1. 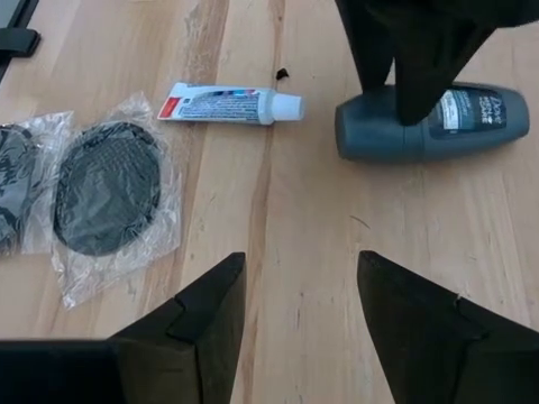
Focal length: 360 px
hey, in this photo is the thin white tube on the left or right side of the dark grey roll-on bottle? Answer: left
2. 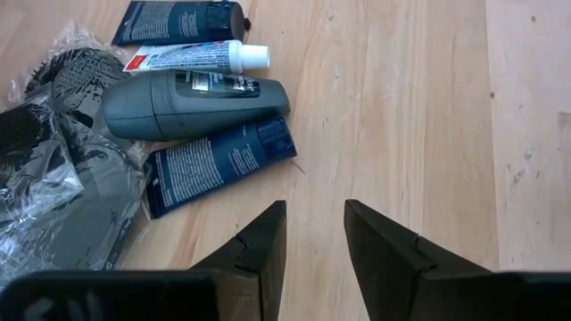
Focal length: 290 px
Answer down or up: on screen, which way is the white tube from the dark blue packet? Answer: up
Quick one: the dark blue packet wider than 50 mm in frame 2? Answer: no
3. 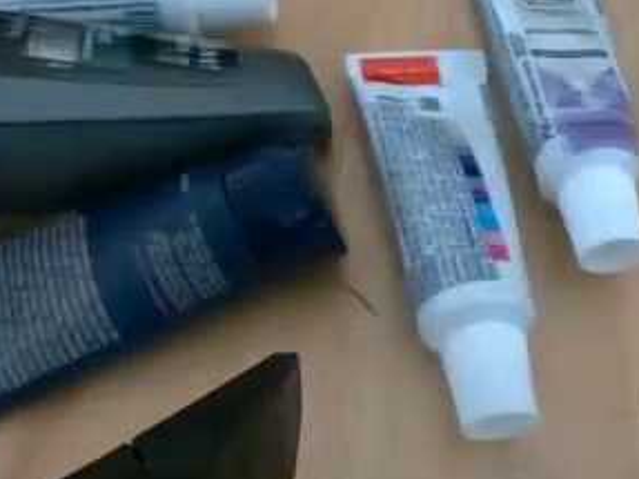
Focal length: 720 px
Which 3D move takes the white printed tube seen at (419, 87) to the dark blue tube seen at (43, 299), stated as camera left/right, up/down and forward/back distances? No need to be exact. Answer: 76 mm left / 51 mm down / 35 mm back
